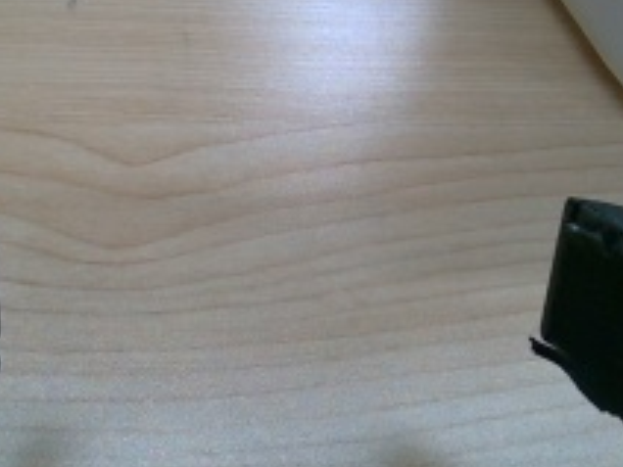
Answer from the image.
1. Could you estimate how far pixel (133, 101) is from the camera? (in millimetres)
In camera coordinates, pixel (133, 101) has a depth of 164 millimetres.
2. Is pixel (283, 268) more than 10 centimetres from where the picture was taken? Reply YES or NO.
YES
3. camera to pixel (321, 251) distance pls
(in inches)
In this image, the depth of pixel (321, 251) is roughly 5.7 inches.
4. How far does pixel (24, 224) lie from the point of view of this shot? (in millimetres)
From the viewpoint of this photo, pixel (24, 224) is 133 millimetres away.
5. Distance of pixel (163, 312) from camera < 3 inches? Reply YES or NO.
NO
